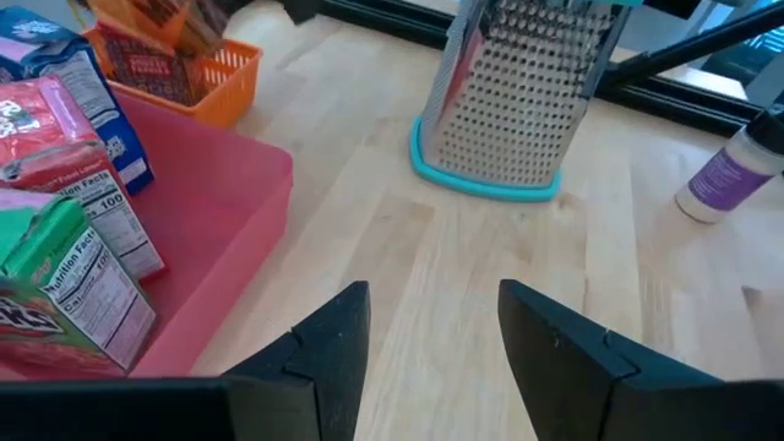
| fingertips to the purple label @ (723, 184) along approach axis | 262 mm |
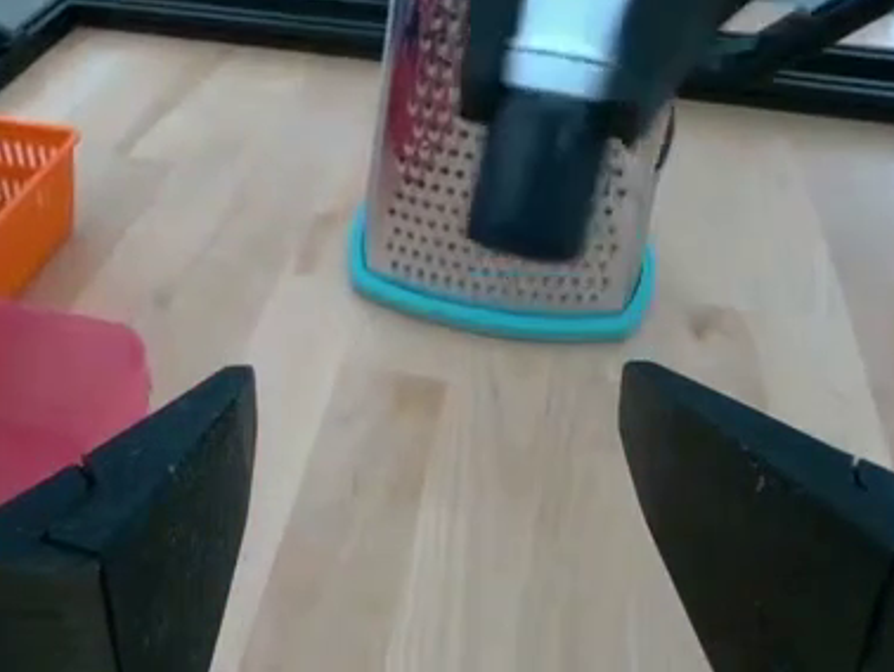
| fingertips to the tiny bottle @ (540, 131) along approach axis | 7 mm |
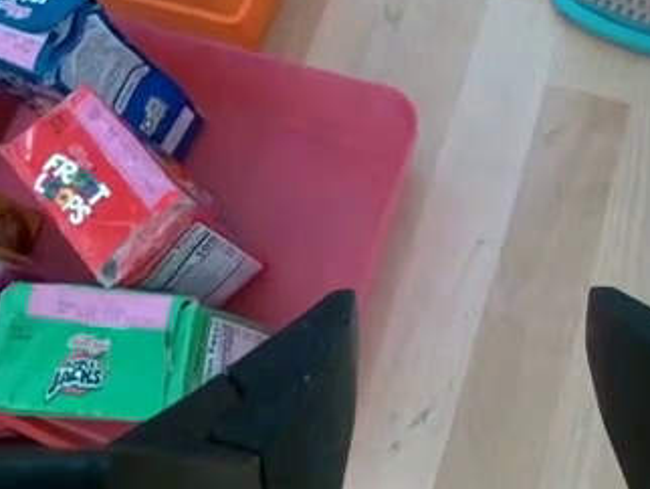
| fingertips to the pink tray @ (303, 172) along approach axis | 247 mm |
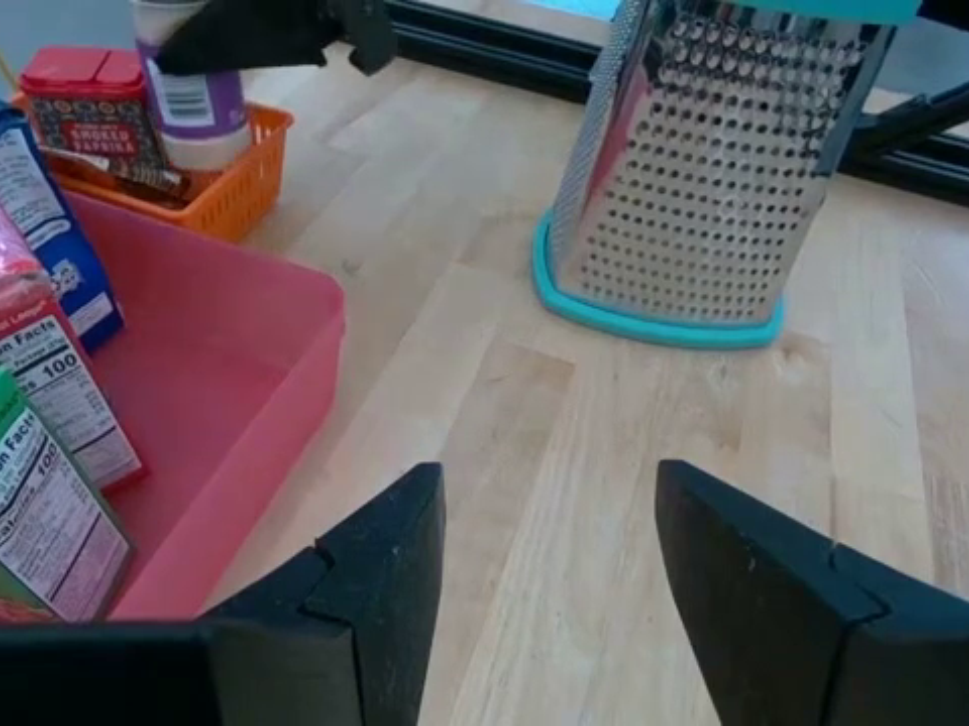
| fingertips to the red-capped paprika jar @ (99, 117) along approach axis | 281 mm |
